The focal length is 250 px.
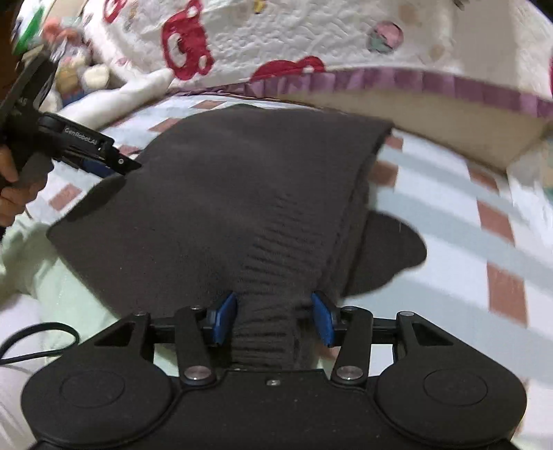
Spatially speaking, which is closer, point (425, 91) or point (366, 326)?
point (366, 326)

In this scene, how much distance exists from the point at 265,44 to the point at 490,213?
560 mm

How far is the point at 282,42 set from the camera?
443 millimetres

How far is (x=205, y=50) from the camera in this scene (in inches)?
20.72

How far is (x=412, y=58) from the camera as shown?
0.34m

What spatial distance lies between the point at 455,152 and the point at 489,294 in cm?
35.0

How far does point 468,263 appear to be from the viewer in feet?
0.73

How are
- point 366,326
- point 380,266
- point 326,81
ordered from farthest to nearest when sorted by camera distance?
1. point 326,81
2. point 380,266
3. point 366,326

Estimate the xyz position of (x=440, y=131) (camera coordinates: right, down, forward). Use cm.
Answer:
(34.5, -22.3, 41.0)

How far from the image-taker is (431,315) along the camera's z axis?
18.8 cm

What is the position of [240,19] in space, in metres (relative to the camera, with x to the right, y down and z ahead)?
(-0.074, -0.518, 0.435)

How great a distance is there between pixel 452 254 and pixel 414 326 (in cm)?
21.4

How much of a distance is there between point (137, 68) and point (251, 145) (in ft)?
2.64

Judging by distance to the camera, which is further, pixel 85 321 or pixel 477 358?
pixel 85 321

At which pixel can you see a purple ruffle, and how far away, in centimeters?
(449, 87), 32.5 centimeters

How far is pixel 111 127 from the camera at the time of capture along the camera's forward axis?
50.6 cm

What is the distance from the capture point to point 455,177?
0.34m

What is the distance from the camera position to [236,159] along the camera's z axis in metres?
0.24
